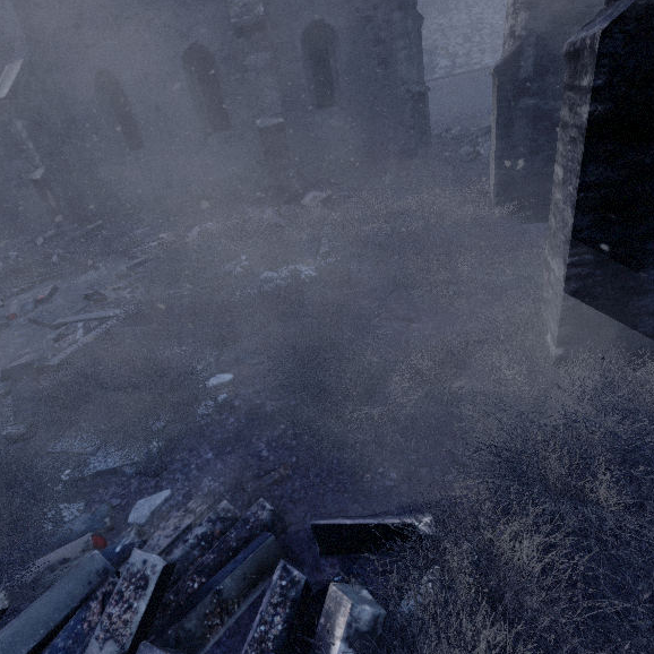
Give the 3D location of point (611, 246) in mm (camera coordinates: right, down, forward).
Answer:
(1616, -463, 2122)

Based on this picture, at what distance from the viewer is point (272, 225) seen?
7910mm

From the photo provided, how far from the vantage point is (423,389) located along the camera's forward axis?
275 cm

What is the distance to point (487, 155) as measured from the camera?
1025cm

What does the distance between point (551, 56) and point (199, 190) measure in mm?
8677

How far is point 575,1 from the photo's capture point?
4.60 m

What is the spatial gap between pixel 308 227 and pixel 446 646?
21.3 feet

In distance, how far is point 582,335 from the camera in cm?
245

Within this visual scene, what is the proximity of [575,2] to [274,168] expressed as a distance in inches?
226

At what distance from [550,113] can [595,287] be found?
4.39 m

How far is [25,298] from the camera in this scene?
708cm

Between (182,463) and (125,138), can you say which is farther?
(125,138)

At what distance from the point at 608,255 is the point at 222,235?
6.74 meters

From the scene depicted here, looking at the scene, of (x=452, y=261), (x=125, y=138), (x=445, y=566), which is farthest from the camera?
(x=125, y=138)

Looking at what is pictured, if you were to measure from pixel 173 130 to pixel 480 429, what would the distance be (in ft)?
35.1

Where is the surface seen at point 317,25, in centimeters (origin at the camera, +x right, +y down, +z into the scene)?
(-25, -731, 867)

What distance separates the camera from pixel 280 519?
226 cm

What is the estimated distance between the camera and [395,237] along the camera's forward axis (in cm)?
531

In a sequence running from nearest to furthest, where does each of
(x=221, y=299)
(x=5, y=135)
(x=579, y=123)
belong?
(x=579, y=123)
(x=221, y=299)
(x=5, y=135)

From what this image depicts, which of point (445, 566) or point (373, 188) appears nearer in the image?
point (445, 566)

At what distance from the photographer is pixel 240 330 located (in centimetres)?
413

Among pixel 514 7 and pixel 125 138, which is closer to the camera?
pixel 514 7

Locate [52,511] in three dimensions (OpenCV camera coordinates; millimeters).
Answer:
(-1926, 1295, 2481)
